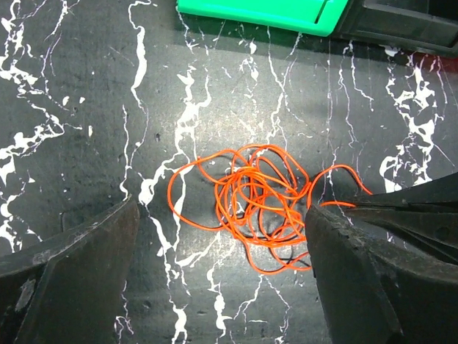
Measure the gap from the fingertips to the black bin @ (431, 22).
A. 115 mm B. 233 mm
B. 233 mm
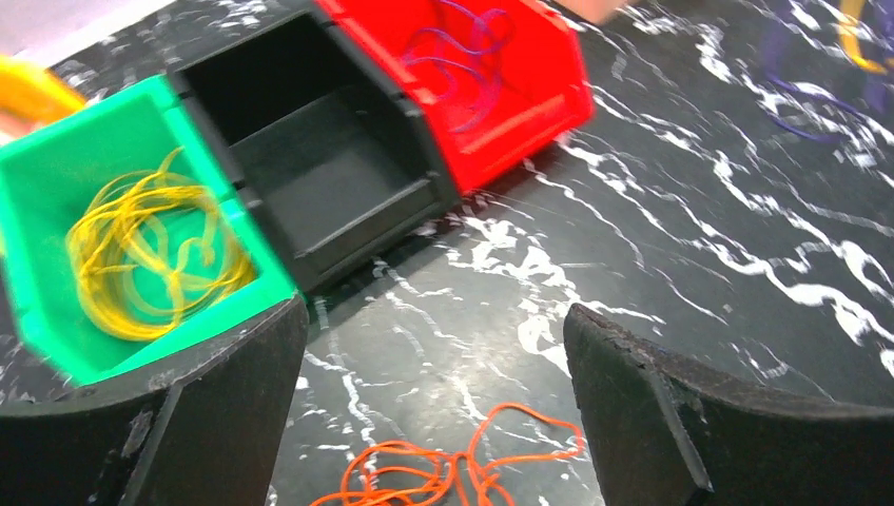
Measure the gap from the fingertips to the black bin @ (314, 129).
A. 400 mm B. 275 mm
B. 275 mm
